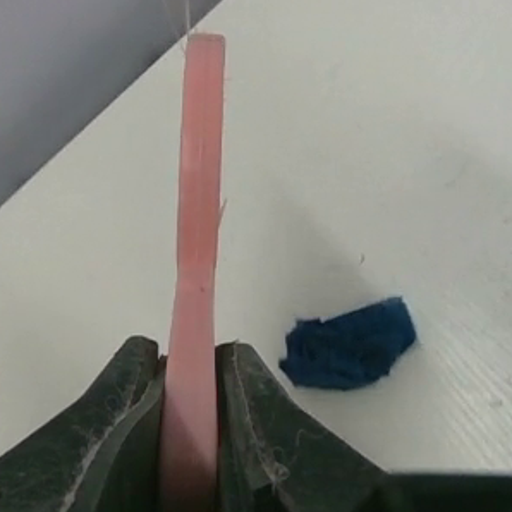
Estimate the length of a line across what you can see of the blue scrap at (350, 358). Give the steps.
Actual size: about 3.4 cm
Edge pixels: (340, 317), (357, 387)
Size in pixels = sqrt((357 - 340)^2 + (387 - 317)^2) = 72 px
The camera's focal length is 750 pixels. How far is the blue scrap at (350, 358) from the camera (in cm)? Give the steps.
Distance from the camera = focal length * actual size / size in pixels = 750 * 3.4 / 72 = 35.4 cm
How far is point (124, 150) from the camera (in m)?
0.453
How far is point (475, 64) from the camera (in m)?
0.374
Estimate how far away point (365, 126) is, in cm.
38.9
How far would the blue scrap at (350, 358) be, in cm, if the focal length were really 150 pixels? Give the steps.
Distance from the camera = focal length * actual size / size in pixels = 150 * 3.4 / 72 = 7.1 cm
